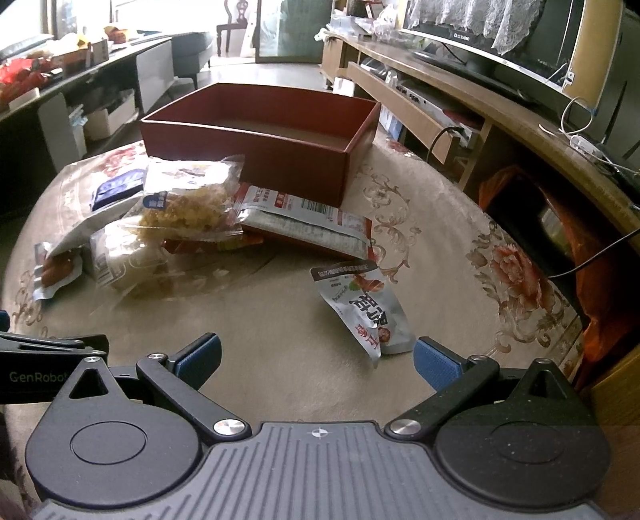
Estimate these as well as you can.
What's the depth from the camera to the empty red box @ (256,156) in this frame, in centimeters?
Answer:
28.7
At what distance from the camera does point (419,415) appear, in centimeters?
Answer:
6.0
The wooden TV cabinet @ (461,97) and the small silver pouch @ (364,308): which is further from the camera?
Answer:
wooden TV cabinet
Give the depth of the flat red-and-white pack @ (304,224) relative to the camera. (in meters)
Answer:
0.252
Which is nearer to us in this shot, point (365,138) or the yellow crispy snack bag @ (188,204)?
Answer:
yellow crispy snack bag @ (188,204)
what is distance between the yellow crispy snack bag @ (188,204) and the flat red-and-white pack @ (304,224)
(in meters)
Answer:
0.098
